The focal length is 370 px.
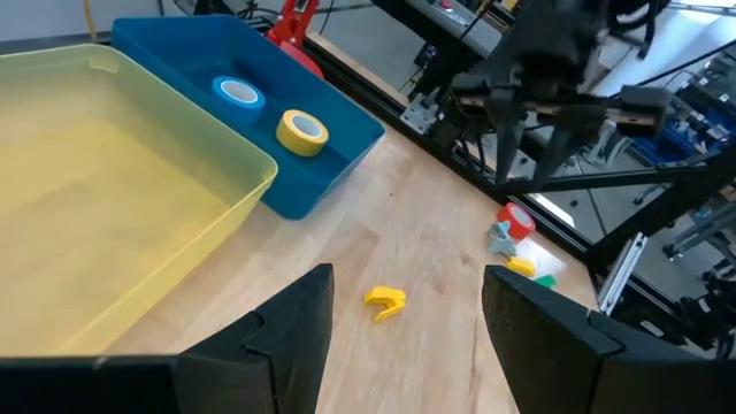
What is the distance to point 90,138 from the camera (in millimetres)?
320

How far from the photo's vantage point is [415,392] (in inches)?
12.41

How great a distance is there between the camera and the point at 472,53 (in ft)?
2.696

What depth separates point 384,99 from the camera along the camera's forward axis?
0.692 meters

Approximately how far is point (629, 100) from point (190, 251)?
1.130 ft

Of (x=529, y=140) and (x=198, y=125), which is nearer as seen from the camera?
(x=198, y=125)

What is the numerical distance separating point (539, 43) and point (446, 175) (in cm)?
34.7

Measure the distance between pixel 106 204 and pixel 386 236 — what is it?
10.84 inches

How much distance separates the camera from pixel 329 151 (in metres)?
0.502

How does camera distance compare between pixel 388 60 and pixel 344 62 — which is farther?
pixel 388 60

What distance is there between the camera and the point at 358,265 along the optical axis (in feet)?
1.263

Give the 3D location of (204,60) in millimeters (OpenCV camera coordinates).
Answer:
(-216, -195, 478)

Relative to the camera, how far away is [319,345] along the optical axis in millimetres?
88

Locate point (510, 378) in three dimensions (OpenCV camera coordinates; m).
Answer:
(0.033, 0.040, 0.089)

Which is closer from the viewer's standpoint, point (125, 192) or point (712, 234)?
point (125, 192)

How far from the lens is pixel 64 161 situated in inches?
11.59

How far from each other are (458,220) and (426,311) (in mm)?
203

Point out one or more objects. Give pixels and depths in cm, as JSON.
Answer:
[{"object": "yellow tape", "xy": [301, 132], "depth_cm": 44.3}, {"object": "blue tape", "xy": [238, 92], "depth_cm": 43.6}]
